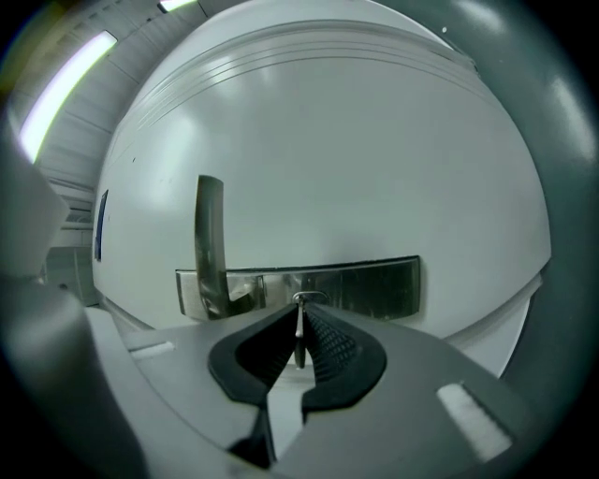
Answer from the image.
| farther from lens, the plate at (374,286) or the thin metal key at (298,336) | The plate |
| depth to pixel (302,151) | 17.6 cm |
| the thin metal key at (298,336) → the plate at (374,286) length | 9.7 cm |
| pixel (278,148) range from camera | 18.0 cm |
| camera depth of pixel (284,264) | 16.7 cm |
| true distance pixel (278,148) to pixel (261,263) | 16.0 cm |
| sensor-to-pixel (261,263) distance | 17.0 cm |
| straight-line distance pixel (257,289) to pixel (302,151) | 18.7 cm |
